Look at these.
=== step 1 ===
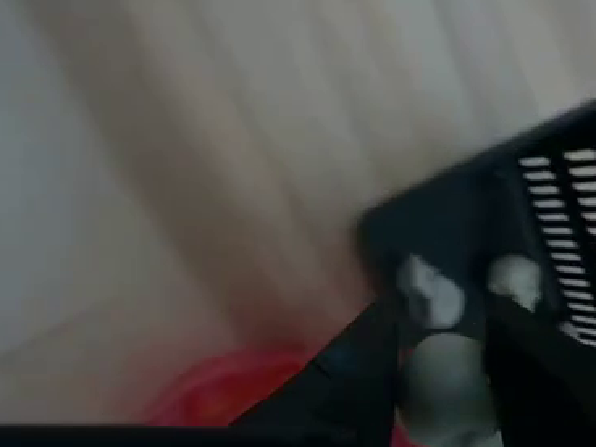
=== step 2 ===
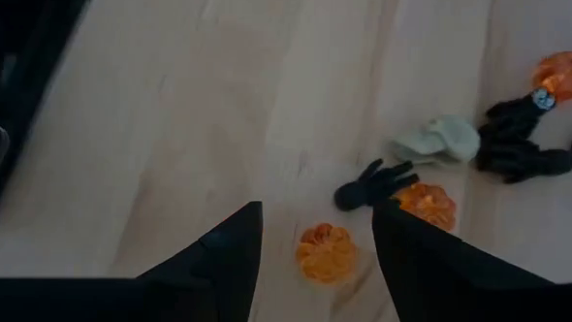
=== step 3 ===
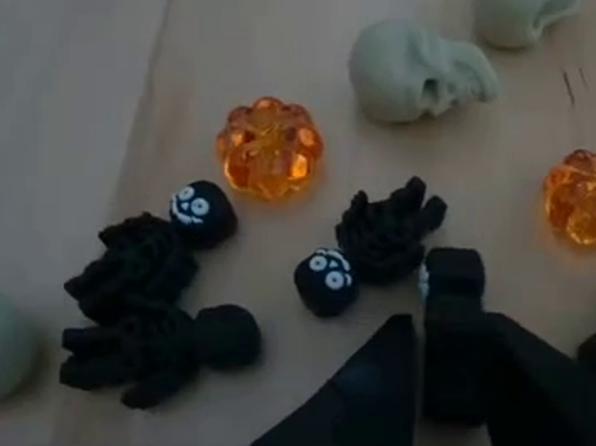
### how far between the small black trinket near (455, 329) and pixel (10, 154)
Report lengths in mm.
105 millimeters.

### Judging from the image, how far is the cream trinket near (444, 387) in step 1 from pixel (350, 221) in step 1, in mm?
131 millimeters.

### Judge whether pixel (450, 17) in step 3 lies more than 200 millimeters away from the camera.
No.

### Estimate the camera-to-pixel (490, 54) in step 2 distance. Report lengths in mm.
152 millimeters.

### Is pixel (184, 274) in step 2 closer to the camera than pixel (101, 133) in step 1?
Yes.

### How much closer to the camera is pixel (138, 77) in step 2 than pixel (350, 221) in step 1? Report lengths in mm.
76 millimeters.

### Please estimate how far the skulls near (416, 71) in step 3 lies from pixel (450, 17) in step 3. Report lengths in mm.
35 millimeters.

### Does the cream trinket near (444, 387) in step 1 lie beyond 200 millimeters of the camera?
No.

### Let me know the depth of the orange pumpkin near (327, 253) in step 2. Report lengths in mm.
122 millimeters.

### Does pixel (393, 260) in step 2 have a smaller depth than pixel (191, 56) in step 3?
Yes.

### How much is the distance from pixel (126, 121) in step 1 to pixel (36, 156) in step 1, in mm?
30 millimeters.

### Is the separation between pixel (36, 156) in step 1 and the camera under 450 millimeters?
Yes.

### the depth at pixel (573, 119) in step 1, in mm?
188 millimeters.

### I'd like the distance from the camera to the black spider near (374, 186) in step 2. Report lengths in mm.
128 millimeters.

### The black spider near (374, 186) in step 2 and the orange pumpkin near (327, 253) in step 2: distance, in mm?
33 millimeters.

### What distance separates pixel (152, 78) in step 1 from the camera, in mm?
196 millimeters.

